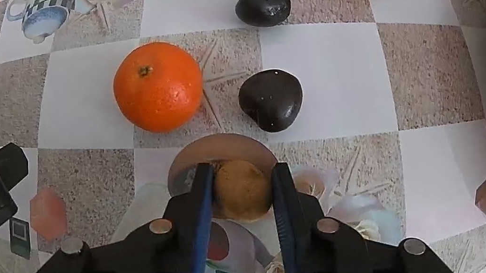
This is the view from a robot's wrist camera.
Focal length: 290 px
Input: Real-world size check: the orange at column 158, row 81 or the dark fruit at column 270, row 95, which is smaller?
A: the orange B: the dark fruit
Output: B
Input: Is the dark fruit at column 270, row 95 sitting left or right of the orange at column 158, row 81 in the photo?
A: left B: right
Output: B
